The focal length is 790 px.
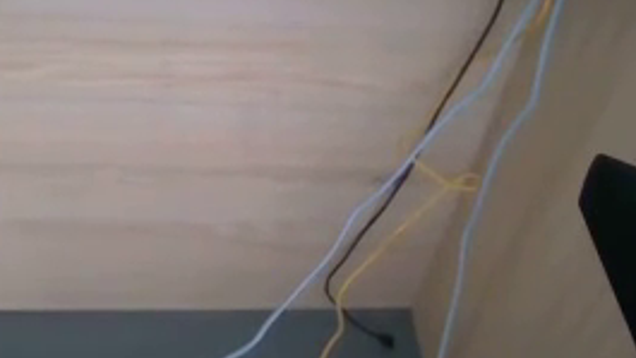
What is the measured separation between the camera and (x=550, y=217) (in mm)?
882

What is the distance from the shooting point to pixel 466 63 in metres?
0.956

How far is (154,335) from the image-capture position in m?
1.188

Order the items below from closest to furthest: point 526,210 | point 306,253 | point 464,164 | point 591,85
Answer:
point 591,85
point 526,210
point 464,164
point 306,253

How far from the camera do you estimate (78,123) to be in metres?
0.951

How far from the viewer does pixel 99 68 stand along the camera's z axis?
898 millimetres

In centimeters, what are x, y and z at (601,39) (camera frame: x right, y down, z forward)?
(26.2, -12.9, 79.9)

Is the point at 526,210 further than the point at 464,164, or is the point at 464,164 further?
the point at 464,164

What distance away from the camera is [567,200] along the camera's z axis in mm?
858

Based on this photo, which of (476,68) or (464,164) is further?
(464,164)

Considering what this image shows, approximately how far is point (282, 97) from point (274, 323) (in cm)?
42.0

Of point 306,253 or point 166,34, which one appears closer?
point 166,34

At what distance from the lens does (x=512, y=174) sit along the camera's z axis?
3.177 ft

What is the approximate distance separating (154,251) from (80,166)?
186 millimetres

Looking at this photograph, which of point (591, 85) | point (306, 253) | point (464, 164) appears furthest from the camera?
point (306, 253)

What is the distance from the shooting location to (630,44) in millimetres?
759

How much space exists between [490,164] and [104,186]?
1.593 feet

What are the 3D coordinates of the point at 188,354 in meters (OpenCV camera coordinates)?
(-0.194, 0.262, 1.178)

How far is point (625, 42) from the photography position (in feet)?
2.516

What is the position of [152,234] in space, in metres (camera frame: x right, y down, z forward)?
(-0.230, 0.078, 1.100)

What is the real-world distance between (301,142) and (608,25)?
0.379m

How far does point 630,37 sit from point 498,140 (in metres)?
0.256

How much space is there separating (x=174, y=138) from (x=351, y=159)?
0.746 feet
